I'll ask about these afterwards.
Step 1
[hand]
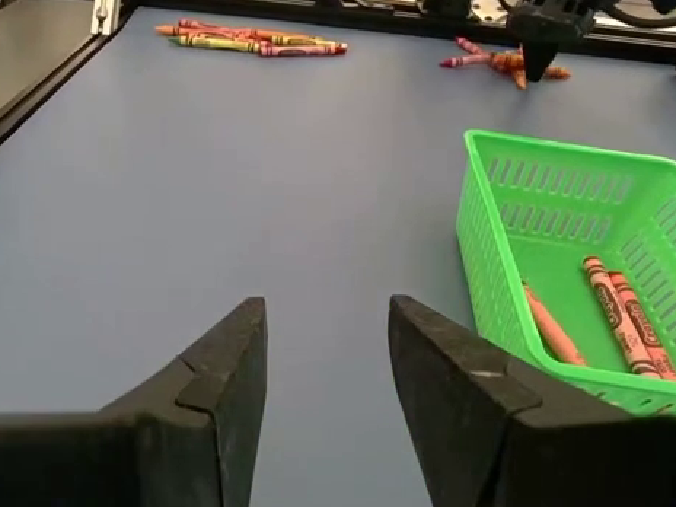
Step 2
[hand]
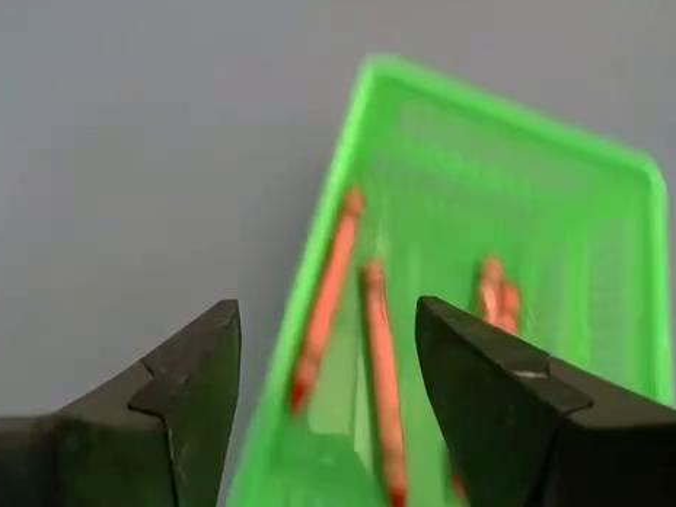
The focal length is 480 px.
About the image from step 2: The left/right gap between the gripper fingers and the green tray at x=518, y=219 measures 87 millimeters to the right.
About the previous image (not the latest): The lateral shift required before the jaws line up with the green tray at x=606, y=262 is 168 millimeters to the right.
